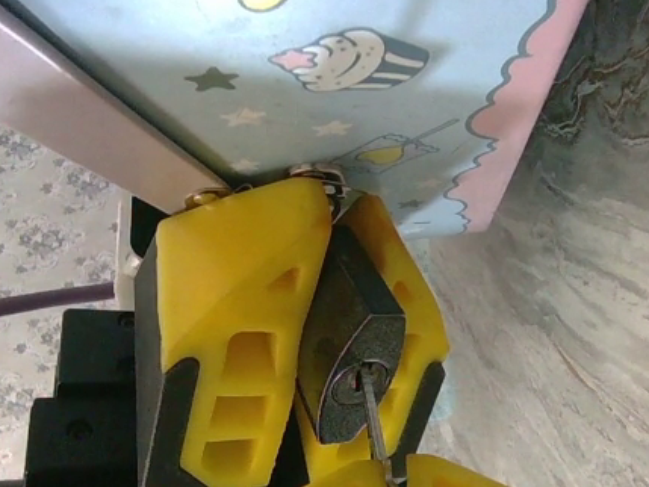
Tell me the distance from the camera to the spot at (493,419).
(A) 2.3 in
(B) 10.9 in
(C) 5.0 in
(D) 23.7 in
B
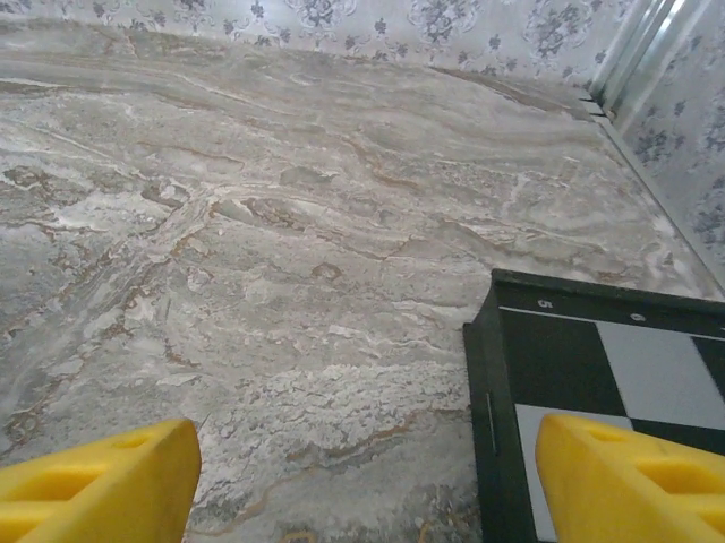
Tell me the distance from the camera to the spot at (112,112).
(A) 11.4 in
(B) 6.3 in
A
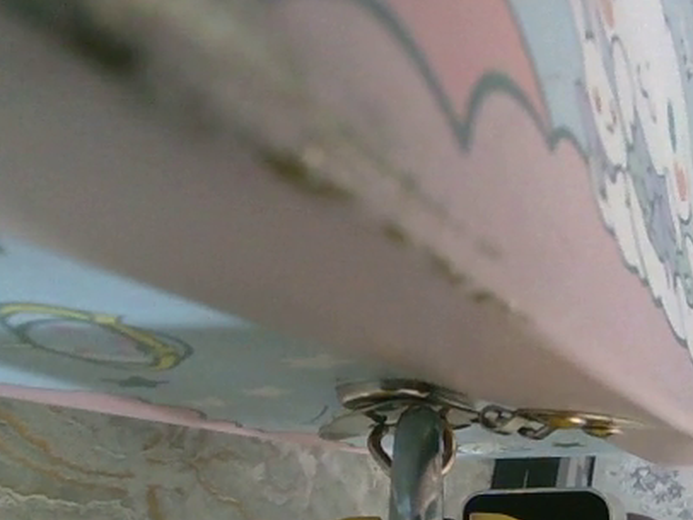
Tell me the distance from the camera to the spot at (75,450).
(A) 5.3 in
(B) 2.7 in
A
